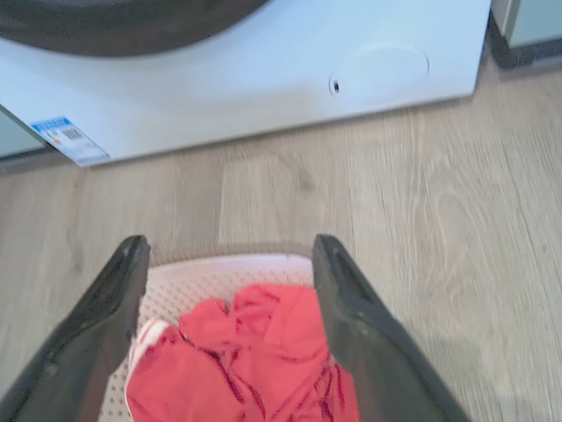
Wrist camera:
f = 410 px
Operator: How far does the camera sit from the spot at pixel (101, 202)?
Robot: Roughly 25.7 inches.
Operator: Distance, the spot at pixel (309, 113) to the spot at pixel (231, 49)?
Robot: Roughly 6.2 inches.
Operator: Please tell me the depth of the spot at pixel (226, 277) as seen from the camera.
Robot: Roughly 16.7 inches.
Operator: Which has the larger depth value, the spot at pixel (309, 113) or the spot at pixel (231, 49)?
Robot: The spot at pixel (309, 113).
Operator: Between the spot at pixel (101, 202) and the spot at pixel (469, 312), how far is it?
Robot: Roughly 21.4 inches.
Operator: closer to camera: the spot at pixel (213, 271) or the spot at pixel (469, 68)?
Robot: The spot at pixel (213, 271).
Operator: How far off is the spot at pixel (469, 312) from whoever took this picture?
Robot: Roughly 18.3 inches.
